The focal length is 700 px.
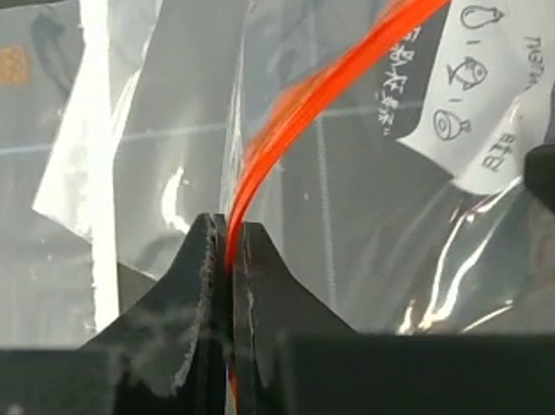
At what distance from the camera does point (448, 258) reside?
11.04 inches

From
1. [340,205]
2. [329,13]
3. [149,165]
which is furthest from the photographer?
[149,165]

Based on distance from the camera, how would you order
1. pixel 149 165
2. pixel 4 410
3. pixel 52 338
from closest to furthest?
pixel 4 410 < pixel 149 165 < pixel 52 338

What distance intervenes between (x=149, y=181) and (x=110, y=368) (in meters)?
0.286

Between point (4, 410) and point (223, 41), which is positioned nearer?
point (4, 410)

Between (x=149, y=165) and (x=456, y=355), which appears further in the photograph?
(x=149, y=165)

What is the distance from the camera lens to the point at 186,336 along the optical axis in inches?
3.37

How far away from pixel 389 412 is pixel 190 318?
0.059 meters

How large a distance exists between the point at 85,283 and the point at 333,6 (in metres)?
0.174

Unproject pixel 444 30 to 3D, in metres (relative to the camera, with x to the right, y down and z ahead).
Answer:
(0.061, -0.064, 0.251)

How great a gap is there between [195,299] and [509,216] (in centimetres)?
19.6

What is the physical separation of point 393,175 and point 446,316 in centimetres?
6.0

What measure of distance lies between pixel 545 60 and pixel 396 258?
9.5 cm

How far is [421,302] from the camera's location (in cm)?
28.5

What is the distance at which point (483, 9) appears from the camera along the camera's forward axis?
24.7 cm

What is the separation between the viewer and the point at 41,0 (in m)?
0.332

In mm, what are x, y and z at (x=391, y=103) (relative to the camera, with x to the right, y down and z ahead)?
(45, -41, 273)

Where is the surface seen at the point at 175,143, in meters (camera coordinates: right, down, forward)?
(-0.046, -0.029, 0.308)

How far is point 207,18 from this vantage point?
29.6 cm

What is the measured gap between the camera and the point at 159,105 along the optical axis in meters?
0.312

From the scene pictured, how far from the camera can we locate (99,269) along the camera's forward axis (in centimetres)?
32.9

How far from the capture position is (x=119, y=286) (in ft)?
1.070
